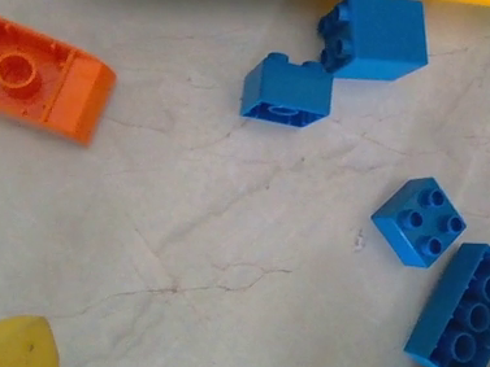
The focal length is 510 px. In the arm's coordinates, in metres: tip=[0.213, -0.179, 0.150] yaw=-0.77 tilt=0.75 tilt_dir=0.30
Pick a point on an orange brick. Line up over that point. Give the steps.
Orange brick: pixel (14, 75)
Going straight down, the gripper lands at: (176, 288)
Error right in the picture ≈ -0.065 m
Error up in the picture ≈ 0.079 m
Picture right, in the arm's axes = (cos(yaw), sin(yaw)) = (cos(-0.77), sin(-0.77)) = (0.718, -0.696)
Picture up, in the arm's axes = (-sin(yaw), cos(yaw)) = (0.696, 0.718)
Move = error right × picture right + error up × picture up = -0.065 × (0.718, -0.696) + 0.079 × (0.696, 0.718) = (0.008, 0.102) m
Goal = tip + move = (0.213, -0.179) + (0.008, 0.102) = (0.221, -0.077) m
Distance to move = √(0.008² + 0.102²) = 0.102 m
Lined up before moving (within 0.02 m)? 0.102 ≥ 0.02, so no
